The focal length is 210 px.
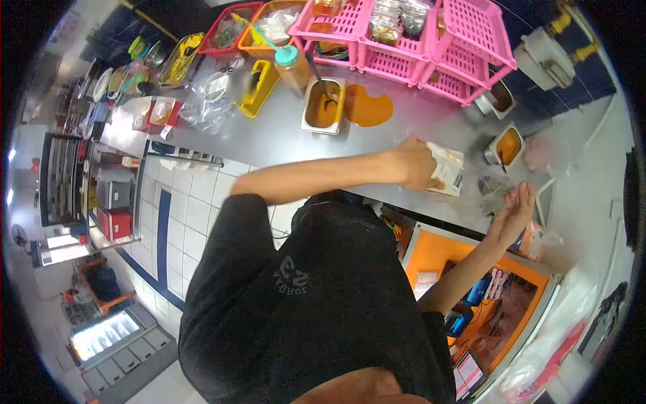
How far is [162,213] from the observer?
171.3 centimetres

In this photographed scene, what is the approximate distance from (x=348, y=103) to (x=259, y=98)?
0.977 feet

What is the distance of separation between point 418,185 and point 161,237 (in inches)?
96.44

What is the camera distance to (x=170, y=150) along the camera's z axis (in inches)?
42.38

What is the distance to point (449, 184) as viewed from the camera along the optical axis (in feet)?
1.361

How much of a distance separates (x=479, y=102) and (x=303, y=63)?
0.608 metres

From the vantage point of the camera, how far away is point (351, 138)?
2.077 feet

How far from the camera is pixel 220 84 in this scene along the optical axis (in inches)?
23.31

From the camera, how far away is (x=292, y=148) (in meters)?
0.670

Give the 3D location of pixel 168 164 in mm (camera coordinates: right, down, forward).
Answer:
(-1059, -246, 1109)

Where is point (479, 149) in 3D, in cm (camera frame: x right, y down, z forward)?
(54.3, -17.9, 55.8)

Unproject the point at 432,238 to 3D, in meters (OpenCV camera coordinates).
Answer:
(0.347, 0.120, 0.595)

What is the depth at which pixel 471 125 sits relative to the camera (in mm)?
575

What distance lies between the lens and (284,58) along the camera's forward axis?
0.415 metres

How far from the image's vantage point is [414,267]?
0.604m

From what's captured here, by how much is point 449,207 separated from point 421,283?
0.865ft
